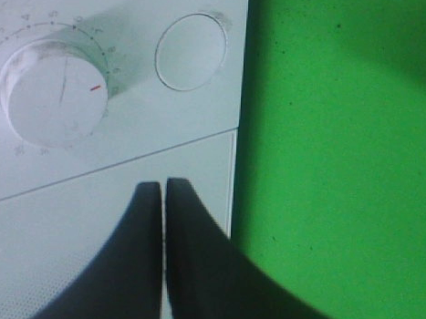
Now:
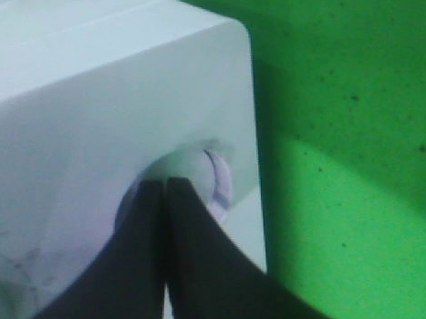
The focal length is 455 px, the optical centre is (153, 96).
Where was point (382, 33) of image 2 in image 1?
out of view
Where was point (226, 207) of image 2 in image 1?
[221, 59]
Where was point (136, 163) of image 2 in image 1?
[175, 12]
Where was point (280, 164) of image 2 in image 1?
[259, 53]
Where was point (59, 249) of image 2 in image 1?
[125, 52]
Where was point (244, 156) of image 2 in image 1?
[237, 29]
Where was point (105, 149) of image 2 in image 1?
out of view
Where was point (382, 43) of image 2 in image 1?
out of view
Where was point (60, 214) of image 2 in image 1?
[130, 30]
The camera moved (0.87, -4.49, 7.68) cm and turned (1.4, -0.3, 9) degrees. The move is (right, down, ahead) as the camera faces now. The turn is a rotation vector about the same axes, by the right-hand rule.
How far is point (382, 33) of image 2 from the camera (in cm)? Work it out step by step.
In image 1: out of view, so can't triangulate
Depth by eye ≈ 9.8 cm
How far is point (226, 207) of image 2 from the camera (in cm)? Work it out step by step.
In image 1: (221, 59)
Lens distortion: small
With the camera's turn undone = (221, 59) rotated by (-1.4, 0.3, -9) degrees = (218, 60)
Parallax in y = 60 - 207 = -147 px
Pixels from centre = 60 - 96 = -36 px
Depth = (focal length × move down - pixels from centre × move ahead) / parallax = (455 × (-4.49) - (-36) × 7.68) / (-147) = (-2042.95 - (-276.48)) / (-147) = -1766.47 / (-147) = 12.0 cm
